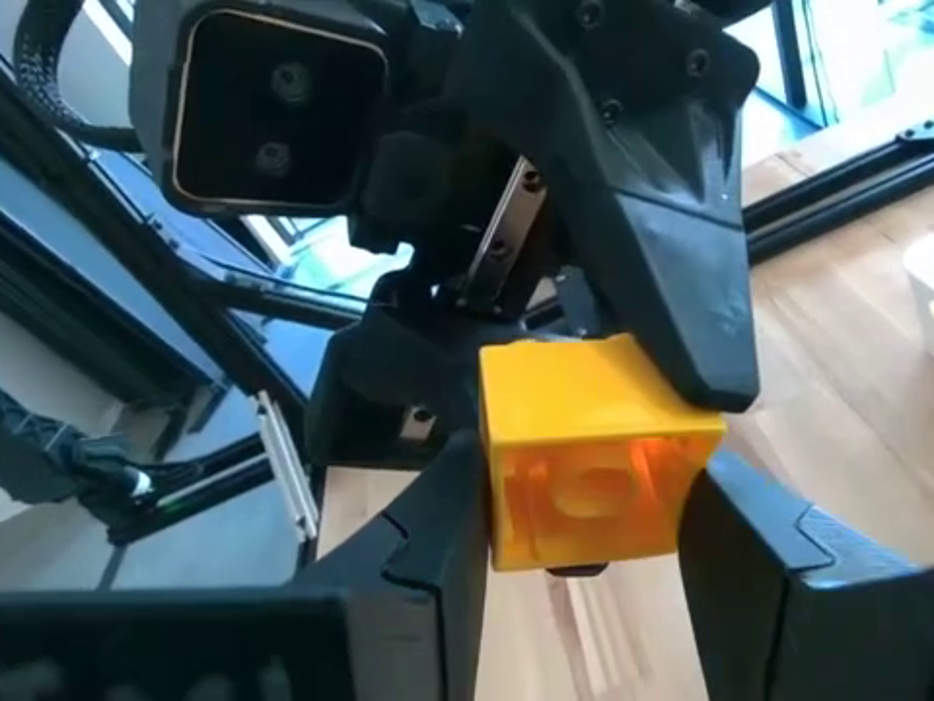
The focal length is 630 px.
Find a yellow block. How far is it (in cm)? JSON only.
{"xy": [602, 446], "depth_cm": 8.7}
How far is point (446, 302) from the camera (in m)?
0.180
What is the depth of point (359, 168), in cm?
15.9
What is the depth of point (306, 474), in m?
0.669
